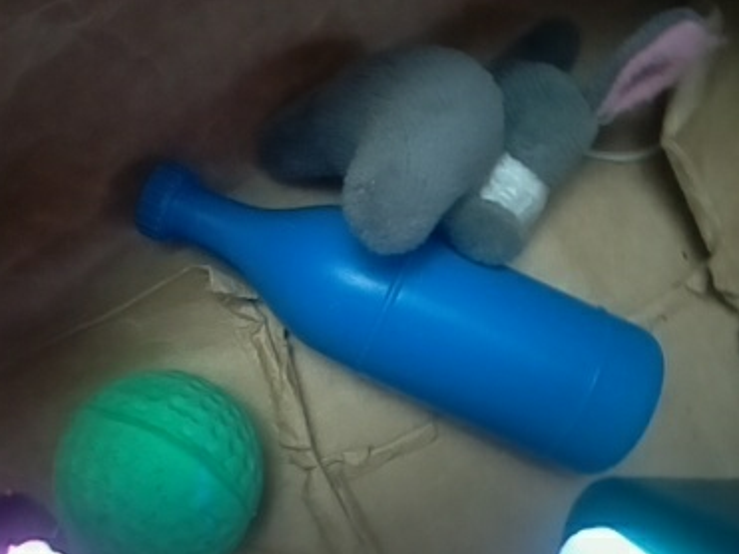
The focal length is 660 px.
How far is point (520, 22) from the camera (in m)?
0.17
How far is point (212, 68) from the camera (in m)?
0.14
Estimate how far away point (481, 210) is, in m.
0.13
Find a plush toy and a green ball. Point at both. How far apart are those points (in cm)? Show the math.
Plush toy: at (435, 138), depth ≈ 11.6 cm
Green ball: at (160, 473), depth ≈ 12.5 cm
Offset across the image ≈ 8.0 cm
Depth offset = 12.5 − 11.6 = 0.9 cm
Distance = √(offset across the image² + depth offset²) = √(8.0² + 0.9²) = 8.1 cm
